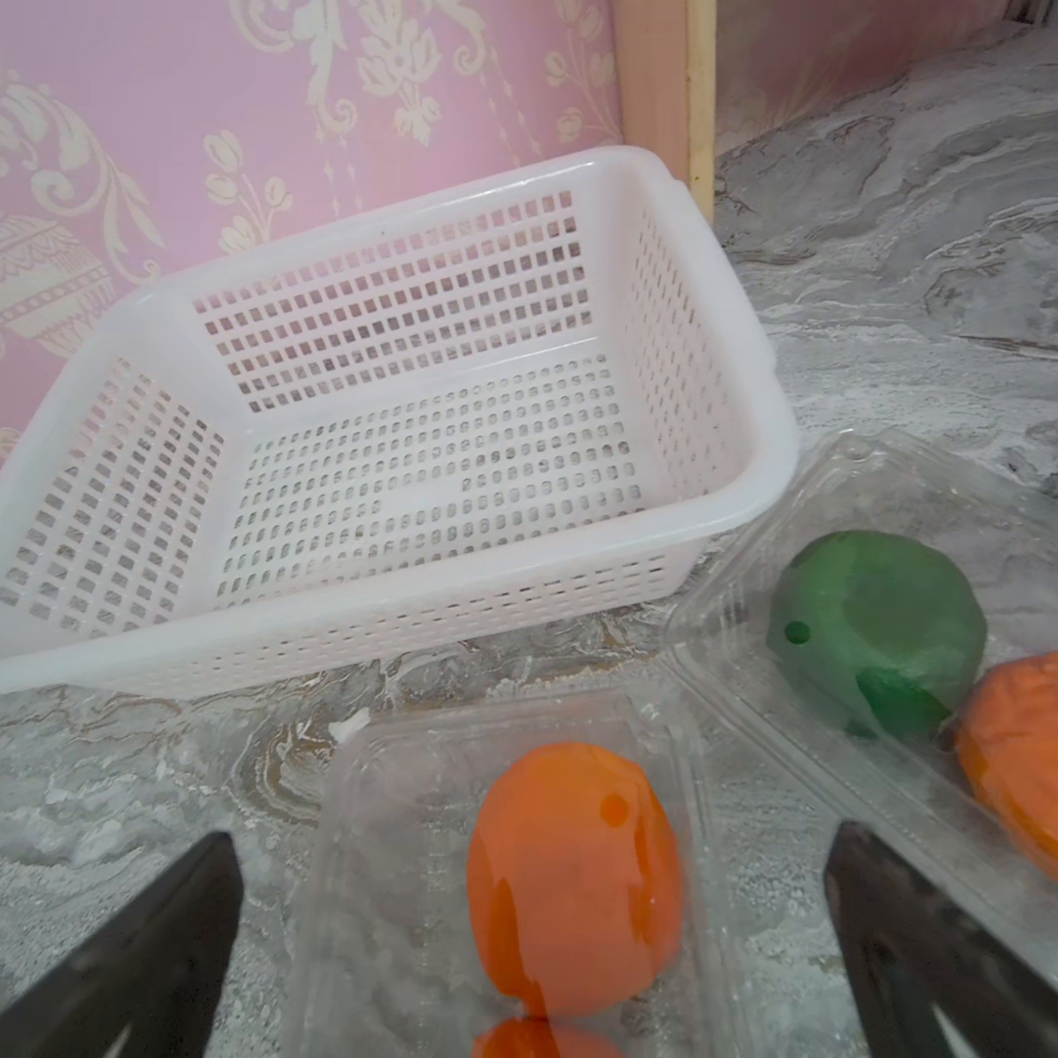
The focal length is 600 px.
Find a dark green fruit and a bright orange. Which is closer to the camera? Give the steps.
Dark green fruit: at (876, 633), depth ≈ 20.8 cm
Bright orange: at (574, 871), depth ≈ 17.2 cm
Depths: 17.2 < 20.8
Answer: bright orange
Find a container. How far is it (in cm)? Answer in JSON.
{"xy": [426, 426], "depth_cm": 39.7}
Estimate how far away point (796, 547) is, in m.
0.295
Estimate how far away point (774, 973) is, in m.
0.206
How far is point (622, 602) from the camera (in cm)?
28.2
